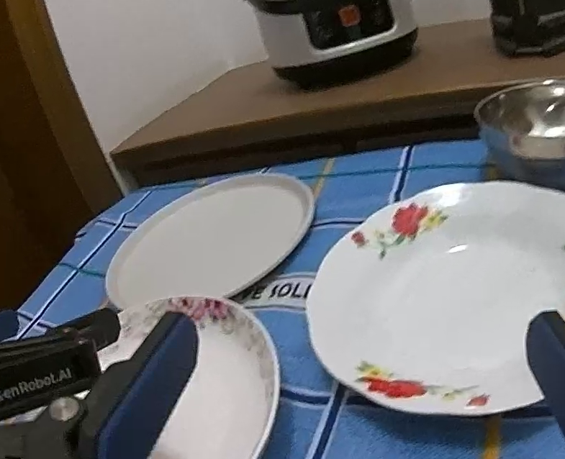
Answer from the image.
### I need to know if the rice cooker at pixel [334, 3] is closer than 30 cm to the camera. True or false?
False

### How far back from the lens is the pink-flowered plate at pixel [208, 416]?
Approximately 22.7 cm

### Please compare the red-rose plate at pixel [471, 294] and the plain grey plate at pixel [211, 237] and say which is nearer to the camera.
The red-rose plate

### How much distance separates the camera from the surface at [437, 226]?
Approximately 27.7 cm

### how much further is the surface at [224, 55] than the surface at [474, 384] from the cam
Approximately 72.1 cm

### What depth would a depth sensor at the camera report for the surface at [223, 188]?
Approximately 47.1 cm

